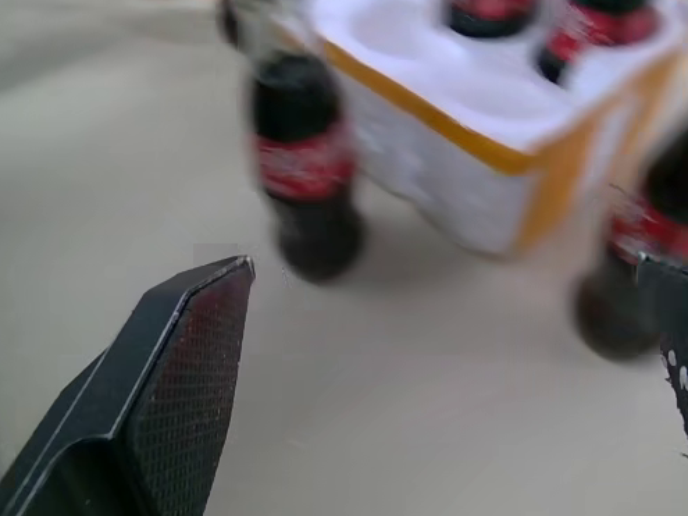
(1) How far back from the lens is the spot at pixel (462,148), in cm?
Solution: 26.1cm.
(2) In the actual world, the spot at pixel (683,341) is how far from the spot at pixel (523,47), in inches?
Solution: 10.9in.
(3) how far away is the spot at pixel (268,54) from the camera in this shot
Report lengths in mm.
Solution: 233mm.
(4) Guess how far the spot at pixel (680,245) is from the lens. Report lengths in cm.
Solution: 22.2cm.
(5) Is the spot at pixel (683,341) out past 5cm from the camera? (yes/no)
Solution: Yes.
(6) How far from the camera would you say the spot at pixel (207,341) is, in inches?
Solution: 3.1in.
